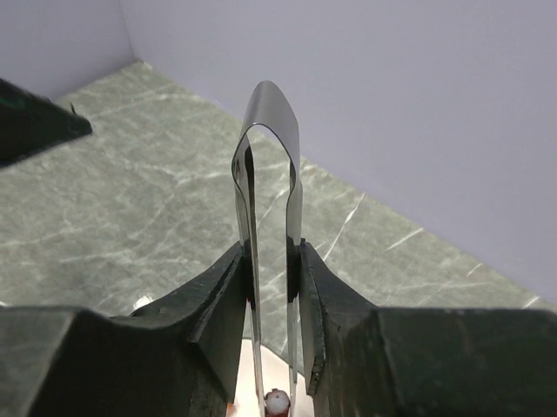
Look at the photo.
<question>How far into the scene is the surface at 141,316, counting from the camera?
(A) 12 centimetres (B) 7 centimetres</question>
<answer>(B) 7 centimetres</answer>
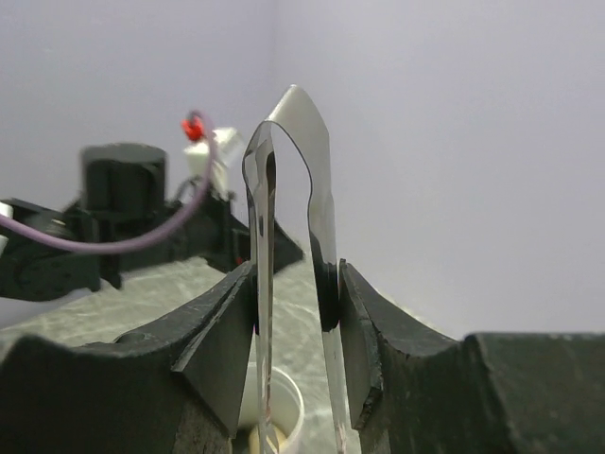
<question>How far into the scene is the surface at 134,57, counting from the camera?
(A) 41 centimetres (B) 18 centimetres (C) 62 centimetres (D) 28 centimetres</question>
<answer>(C) 62 centimetres</answer>
